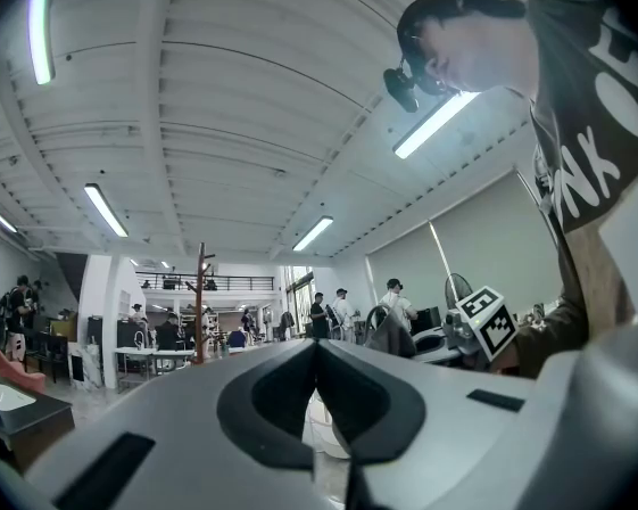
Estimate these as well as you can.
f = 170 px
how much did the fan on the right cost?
Can't tell its price from a photo.
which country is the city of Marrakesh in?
Morocco
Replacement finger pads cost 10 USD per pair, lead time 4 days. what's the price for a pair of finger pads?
10 USD
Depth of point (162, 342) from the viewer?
about 258cm
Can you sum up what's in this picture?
A low wide-angle view over dark gripper jaws of a large white workshop-like room with strip lights, several people in the background, and a person in a dark printed top leaning in on the right.
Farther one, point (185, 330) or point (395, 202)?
point (185, 330)
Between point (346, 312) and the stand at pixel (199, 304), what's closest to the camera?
the stand at pixel (199, 304)
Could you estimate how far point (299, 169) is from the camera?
about 195cm
